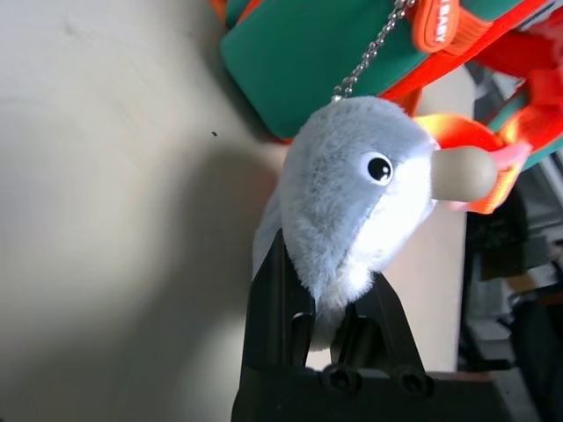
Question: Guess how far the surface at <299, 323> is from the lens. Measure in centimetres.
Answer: 8.4 centimetres

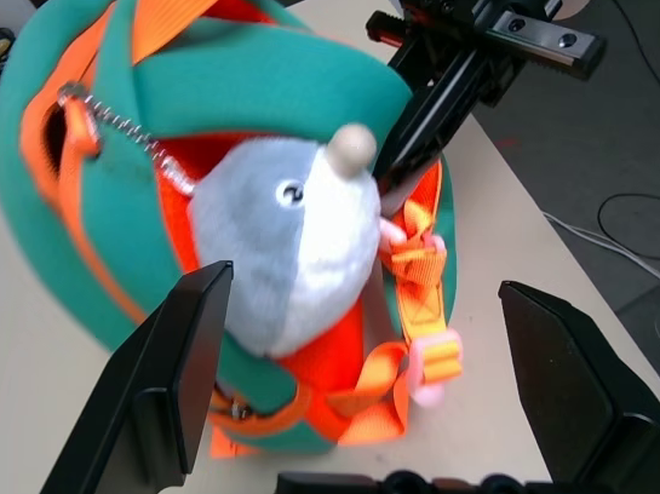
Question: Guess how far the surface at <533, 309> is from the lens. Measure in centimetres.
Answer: 10.9 centimetres

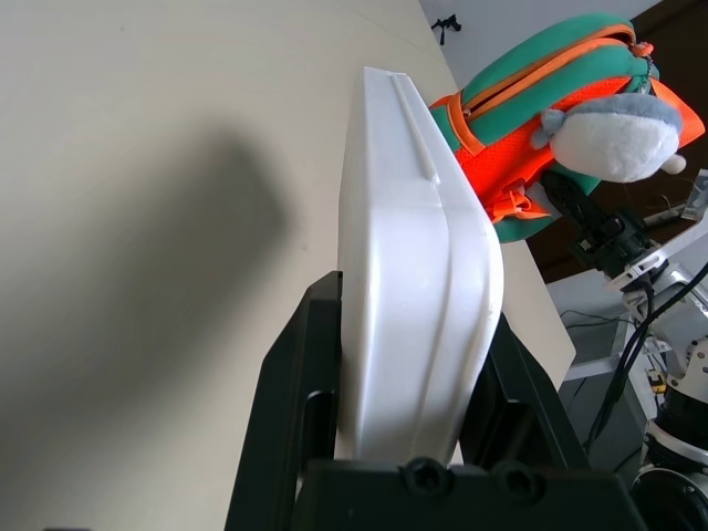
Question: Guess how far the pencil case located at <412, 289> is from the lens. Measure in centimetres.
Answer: 7.5 centimetres

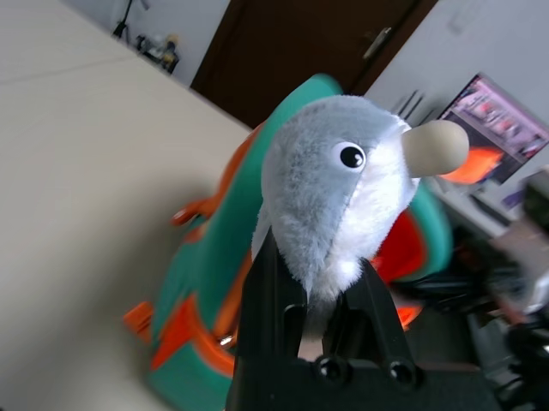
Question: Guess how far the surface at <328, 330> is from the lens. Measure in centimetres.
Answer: 9.6 centimetres

